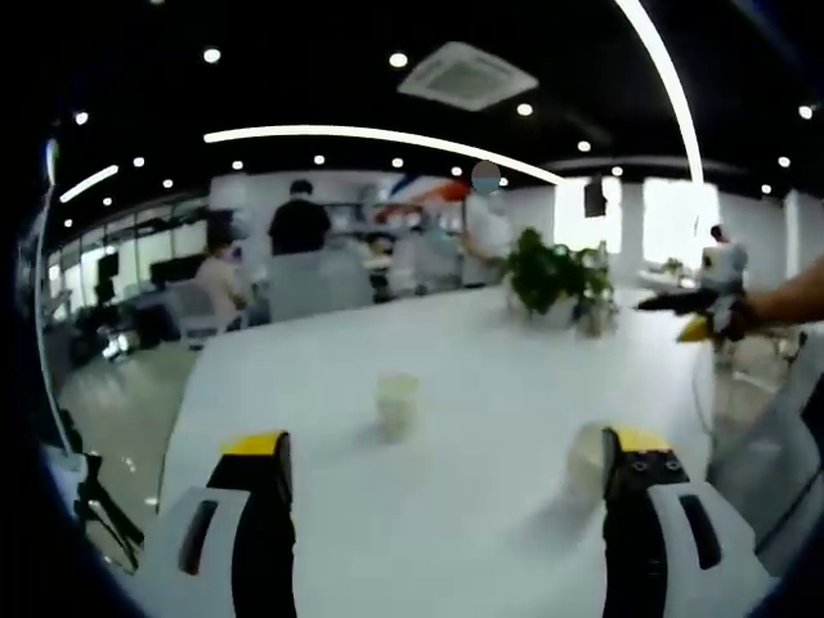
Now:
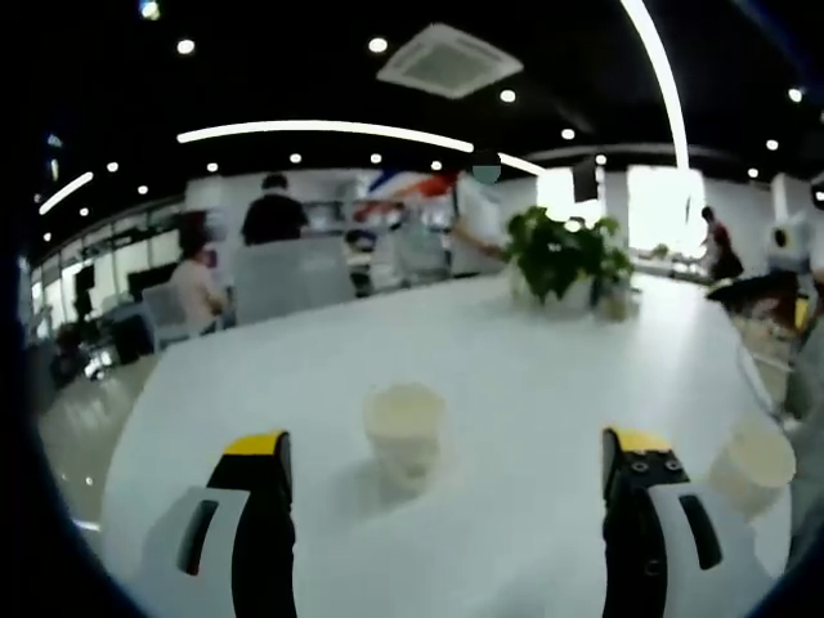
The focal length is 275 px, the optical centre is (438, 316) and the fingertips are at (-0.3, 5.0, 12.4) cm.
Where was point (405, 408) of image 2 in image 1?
[400, 389]
